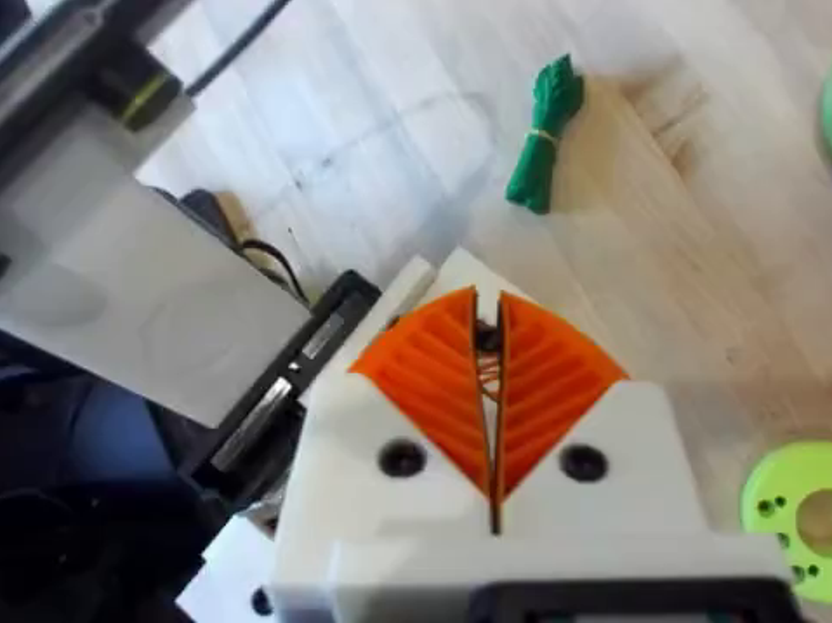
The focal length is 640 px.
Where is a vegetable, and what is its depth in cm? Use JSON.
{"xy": [542, 127], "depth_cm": 41.6}
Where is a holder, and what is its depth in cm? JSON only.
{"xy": [87, 283], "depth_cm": 18.4}
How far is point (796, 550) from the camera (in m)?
0.358
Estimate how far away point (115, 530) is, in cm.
140.2
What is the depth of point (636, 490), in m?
0.111
